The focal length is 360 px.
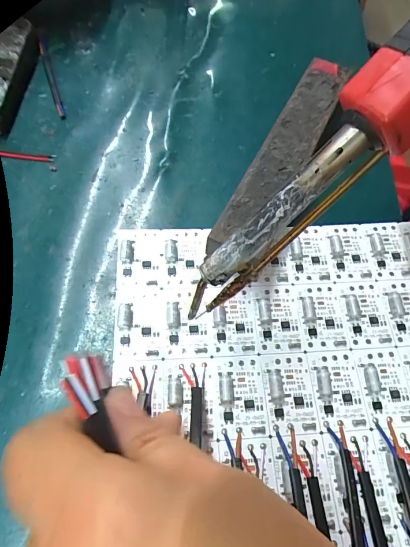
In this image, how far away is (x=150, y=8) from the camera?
32.1cm

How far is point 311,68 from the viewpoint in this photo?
0.876ft

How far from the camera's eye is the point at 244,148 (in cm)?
25.6

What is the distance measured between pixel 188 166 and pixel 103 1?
203 millimetres

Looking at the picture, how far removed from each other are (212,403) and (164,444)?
7.1 cm

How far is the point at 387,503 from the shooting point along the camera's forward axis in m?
0.16

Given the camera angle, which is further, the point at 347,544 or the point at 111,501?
the point at 347,544

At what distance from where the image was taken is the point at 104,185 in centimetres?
23.3

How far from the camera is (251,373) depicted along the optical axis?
0.612ft

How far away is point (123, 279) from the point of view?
0.20 metres

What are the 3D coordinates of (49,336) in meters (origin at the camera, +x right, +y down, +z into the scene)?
(-0.081, 0.033, 0.188)

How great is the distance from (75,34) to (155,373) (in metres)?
0.29

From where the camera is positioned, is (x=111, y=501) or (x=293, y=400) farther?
(x=293, y=400)

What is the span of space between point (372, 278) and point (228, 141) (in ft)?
0.44

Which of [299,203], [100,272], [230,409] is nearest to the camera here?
[299,203]

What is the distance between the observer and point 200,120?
10.43 inches

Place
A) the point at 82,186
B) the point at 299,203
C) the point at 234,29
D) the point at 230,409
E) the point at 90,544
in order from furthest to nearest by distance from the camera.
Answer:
the point at 234,29, the point at 82,186, the point at 230,409, the point at 299,203, the point at 90,544

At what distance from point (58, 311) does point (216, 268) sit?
0.10 metres

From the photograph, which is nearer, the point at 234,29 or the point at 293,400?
the point at 293,400

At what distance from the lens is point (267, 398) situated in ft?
0.60

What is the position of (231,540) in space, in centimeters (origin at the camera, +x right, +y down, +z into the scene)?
(0.6, 5.7, 7.6)

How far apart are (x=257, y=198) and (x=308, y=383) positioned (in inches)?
4.13

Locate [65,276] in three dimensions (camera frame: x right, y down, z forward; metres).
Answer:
(-0.079, 0.001, 0.204)
